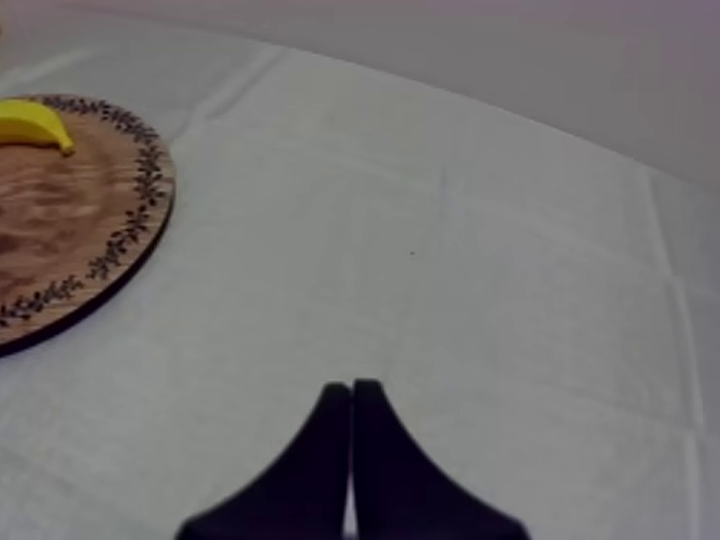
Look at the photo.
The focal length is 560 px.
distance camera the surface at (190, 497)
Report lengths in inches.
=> Depth: 9.7 in.
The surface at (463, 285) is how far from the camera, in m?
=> It's about 0.388 m away.
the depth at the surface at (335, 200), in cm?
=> Its depth is about 42.8 cm.
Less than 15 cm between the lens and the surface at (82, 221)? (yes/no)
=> No
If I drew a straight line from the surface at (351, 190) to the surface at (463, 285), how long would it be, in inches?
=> Close to 4.7 in.
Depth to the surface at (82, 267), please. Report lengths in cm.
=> 31.9 cm.
